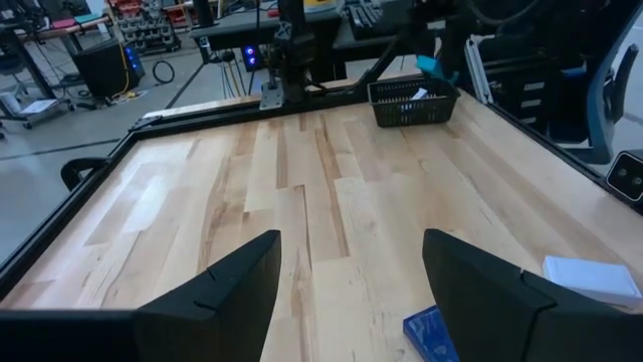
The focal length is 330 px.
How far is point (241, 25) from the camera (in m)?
0.966
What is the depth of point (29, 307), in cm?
35.8
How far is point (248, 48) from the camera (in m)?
1.024
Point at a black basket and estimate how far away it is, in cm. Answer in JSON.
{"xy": [400, 111], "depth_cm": 57.5}
